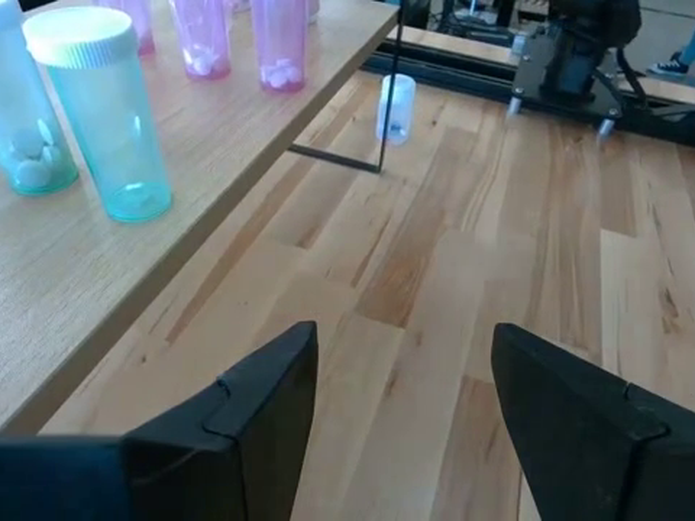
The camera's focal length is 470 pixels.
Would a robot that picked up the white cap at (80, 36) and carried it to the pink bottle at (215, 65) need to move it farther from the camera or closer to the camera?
Farther.
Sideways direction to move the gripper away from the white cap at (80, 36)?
Right.
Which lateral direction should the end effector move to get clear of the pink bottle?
Right.
